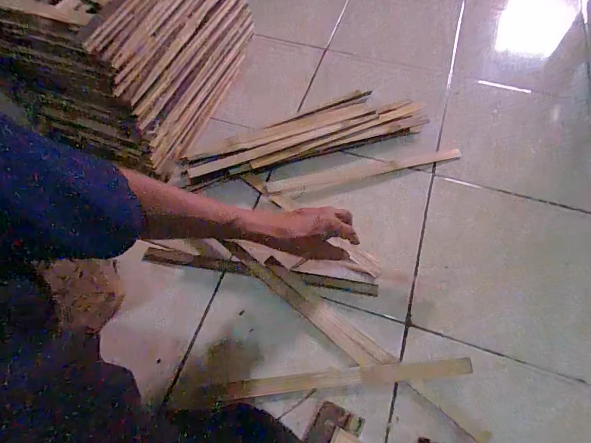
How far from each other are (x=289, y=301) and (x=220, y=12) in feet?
1.667

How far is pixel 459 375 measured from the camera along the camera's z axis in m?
0.482

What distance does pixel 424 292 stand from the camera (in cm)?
57.0

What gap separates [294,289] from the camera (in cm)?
55.9

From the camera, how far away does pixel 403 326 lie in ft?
1.730

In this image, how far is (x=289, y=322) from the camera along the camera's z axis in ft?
1.777

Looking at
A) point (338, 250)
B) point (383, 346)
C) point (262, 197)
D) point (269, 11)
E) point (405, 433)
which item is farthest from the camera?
point (269, 11)

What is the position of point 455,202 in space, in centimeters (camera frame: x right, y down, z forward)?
(29.2, -3.5, 63.6)

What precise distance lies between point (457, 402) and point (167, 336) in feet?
1.383

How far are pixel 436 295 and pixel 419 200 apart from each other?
0.172 m

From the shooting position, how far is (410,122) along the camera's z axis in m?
0.692

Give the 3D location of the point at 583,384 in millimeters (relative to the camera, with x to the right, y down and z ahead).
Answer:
(411, 232, 499)

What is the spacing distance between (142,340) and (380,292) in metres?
0.369

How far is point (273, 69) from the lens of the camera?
896 mm

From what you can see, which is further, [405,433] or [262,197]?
[262,197]

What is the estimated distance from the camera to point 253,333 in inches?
21.07

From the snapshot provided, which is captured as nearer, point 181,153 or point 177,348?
point 177,348

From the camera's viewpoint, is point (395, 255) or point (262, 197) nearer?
point (395, 255)

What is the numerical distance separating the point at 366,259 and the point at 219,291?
242 millimetres

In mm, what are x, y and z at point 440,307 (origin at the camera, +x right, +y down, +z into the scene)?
(231, 137, 560)

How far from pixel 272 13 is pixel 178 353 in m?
0.707

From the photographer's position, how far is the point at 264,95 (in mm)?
960

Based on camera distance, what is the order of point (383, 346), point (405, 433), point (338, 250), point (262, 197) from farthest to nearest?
point (262, 197)
point (338, 250)
point (383, 346)
point (405, 433)
